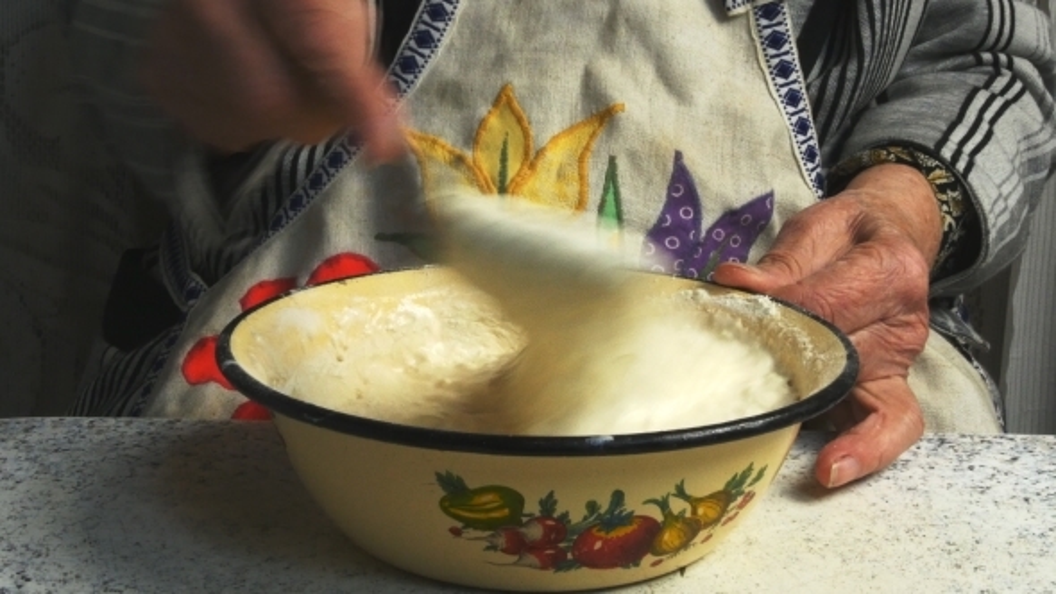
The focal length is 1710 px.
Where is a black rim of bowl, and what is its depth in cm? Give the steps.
Location: (528, 441)
Edges: (222, 371), (829, 408)
Size in pixels = √((829 - 222)² + (408 - 371)²) = 608 px
Physical size ≈ 26.5 cm
Depth = focal length · physical size / size in pixels = 1710 · 26.5 / 608 = 74.5 cm
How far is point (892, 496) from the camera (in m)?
0.93
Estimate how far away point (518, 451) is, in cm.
73.4
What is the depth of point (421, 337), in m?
1.00
